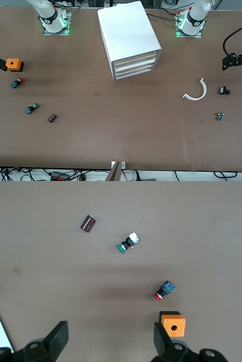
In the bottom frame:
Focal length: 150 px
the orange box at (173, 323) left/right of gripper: right
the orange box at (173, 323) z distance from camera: 20.4 inches
